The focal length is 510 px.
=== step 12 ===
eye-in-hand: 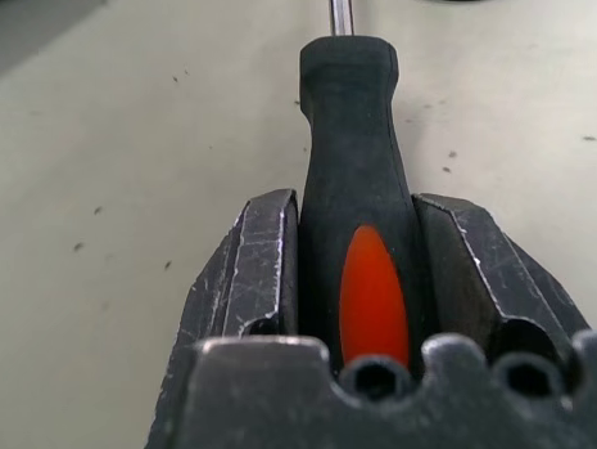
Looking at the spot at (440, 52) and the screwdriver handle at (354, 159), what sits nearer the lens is the screwdriver handle at (354, 159).
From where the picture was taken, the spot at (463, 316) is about 2.8 inches away.
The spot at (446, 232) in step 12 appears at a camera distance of 3.2 inches.
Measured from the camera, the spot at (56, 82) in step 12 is 5.2 inches away.
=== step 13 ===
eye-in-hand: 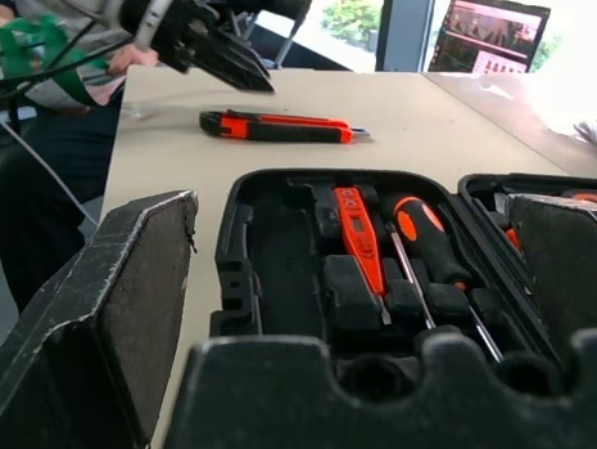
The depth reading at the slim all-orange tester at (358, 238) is 11.3 inches.
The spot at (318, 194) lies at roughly 12.9 inches from the camera.
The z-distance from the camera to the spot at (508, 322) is 9.3 inches.
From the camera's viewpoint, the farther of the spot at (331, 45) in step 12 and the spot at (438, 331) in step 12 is the spot at (331, 45) in step 12.
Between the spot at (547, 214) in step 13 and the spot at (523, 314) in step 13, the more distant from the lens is the spot at (523, 314) in step 13.
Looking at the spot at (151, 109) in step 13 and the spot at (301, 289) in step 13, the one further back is the spot at (151, 109) in step 13.
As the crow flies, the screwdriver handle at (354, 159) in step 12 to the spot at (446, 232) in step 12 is 0.9 inches.
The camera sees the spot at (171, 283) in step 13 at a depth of 3.3 inches.
